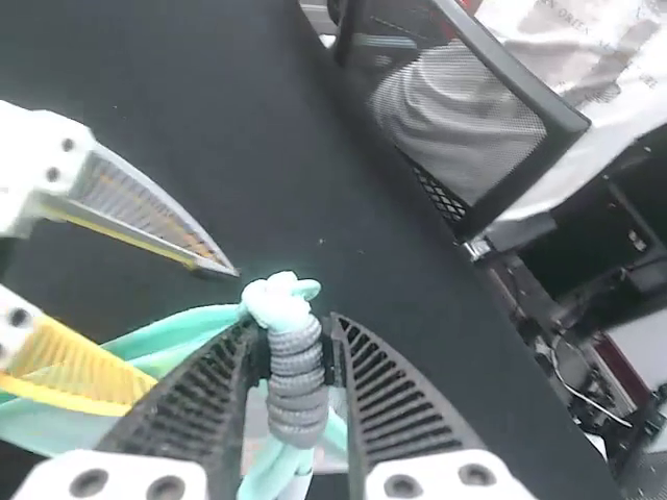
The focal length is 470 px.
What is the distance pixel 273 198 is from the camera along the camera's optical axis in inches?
19.66

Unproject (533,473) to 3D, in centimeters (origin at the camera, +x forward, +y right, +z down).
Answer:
(46.3, 20.0, 22.5)

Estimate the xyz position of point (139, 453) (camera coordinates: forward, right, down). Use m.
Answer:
(0.079, -0.031, 0.035)

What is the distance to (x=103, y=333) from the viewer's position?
36.3cm

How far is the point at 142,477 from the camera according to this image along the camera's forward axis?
70 millimetres

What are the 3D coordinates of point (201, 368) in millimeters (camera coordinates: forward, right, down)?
(103, -27, 27)

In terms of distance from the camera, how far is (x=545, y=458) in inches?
18.80

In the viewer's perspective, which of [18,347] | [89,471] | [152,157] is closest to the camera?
[89,471]

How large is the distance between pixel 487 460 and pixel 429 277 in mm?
468

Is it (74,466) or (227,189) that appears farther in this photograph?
(227,189)

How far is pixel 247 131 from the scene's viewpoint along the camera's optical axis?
533mm

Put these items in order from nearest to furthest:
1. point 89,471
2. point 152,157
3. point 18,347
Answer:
point 89,471
point 18,347
point 152,157

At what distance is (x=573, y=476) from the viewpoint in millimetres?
481

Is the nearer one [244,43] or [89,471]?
[89,471]

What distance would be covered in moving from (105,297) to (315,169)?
10.51 inches

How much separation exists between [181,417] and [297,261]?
15.12 inches

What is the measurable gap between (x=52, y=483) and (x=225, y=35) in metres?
0.617

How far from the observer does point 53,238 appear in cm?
38.5

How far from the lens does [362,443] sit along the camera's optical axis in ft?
0.274

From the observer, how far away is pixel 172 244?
6.84 inches

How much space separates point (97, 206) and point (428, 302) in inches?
16.27

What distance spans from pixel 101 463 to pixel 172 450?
11mm

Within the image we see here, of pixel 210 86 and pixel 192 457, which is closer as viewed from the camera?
pixel 192 457
